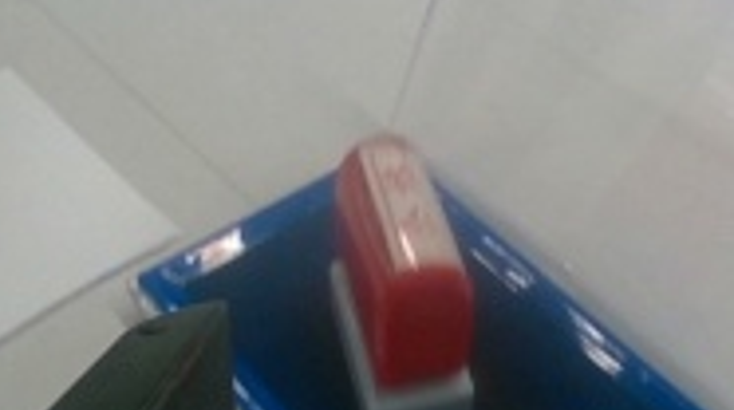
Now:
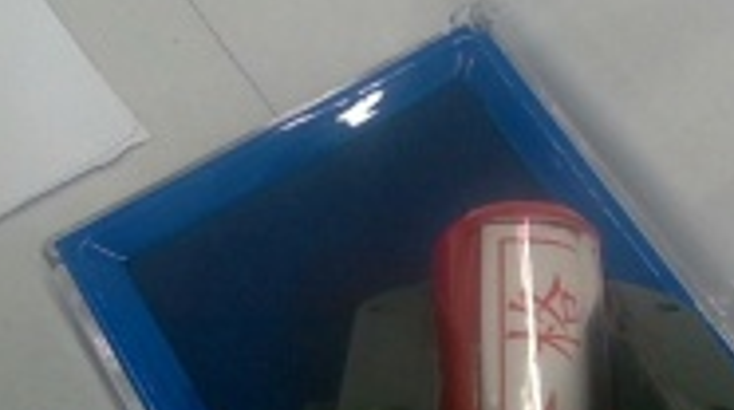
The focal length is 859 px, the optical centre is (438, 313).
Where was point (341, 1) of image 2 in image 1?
[301, 150]
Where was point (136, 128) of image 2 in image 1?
[172, 227]
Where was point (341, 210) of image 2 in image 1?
[317, 248]
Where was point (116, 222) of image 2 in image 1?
[176, 263]
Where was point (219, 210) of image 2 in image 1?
[240, 253]
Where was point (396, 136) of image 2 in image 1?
hidden
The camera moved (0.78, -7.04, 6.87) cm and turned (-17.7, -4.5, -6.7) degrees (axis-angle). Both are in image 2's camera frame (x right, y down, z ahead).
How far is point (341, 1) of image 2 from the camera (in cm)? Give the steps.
In image 1: (301, 150)
Lens distortion: small
With the camera's turn undone = (301, 150) rotated by (17.7, 4.5, 6.7) degrees = (397, -162)
Parallax in y = -162 − 1 = -163 px
Pixels from centre = -162 − 313 = -475 px
Depth = (focal length × move down − pixels from centre × move ahead) ÷ parallax = (859 × (-7.04) − (-475) × 6.87) ÷ (-163) = (-6047.36 − (-3263.25)) ÷ (-163) = -2784.11 ÷ (-163) = 17.1 cm
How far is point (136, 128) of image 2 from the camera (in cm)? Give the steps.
In image 1: (172, 227)
Lens distortion: small
With the camera's turn undone = (172, 227) rotated by (17.7, 4.5, 6.7) degrees = (253, -83)
Parallax in y = -83 − 128 = -211 px
Pixels from centre = -83 − 313 = -396 px
Depth = (focal length × move down − pixels from centre × move ahead) ÷ parallax = (859 × (-7.04) − (-396) × 6.87) ÷ (-211) = (-6047.36 − (-2720.52)) ÷ (-211) = -3326.84 ÷ (-211) = 15.8 cm
